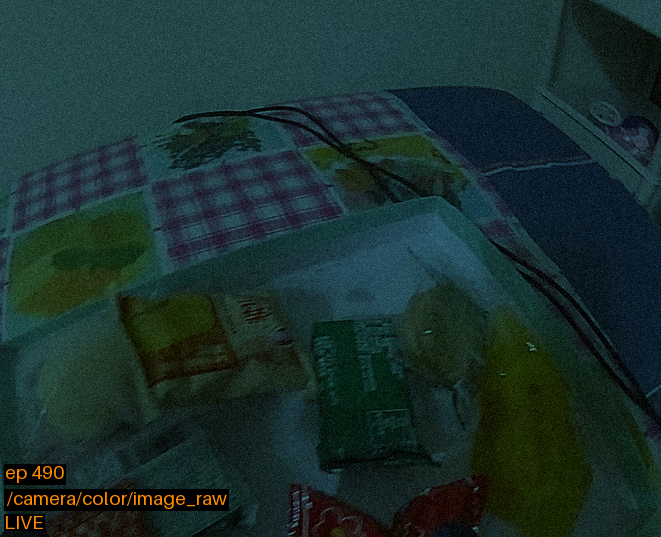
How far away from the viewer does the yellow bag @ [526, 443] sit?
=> 166 millimetres
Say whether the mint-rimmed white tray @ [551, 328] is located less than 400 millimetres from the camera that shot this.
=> yes
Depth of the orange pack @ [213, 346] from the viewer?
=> 181 millimetres
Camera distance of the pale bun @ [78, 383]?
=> 178 millimetres
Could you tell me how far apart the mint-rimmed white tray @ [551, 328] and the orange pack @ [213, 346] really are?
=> 181 millimetres
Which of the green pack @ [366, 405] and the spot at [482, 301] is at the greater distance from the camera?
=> the spot at [482, 301]
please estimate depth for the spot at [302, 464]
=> 198 millimetres
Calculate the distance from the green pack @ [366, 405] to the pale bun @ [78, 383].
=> 129 millimetres
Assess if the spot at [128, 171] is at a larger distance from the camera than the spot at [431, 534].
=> yes
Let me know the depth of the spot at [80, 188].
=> 341 millimetres
